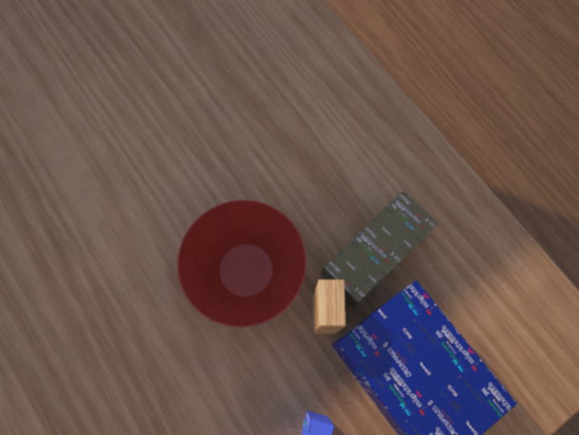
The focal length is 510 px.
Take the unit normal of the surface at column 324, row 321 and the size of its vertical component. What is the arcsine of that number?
88°.

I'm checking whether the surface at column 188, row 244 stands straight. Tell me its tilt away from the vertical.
31°.

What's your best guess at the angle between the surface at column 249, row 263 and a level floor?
0°.

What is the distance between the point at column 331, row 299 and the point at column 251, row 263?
14 cm.

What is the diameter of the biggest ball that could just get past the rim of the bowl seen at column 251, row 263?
12 cm.

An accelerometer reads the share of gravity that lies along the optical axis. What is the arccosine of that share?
16°.

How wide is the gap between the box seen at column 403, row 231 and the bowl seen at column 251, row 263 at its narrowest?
2 cm.

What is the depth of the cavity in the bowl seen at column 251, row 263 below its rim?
5 cm.

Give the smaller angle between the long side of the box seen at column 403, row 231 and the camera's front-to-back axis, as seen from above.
47°.

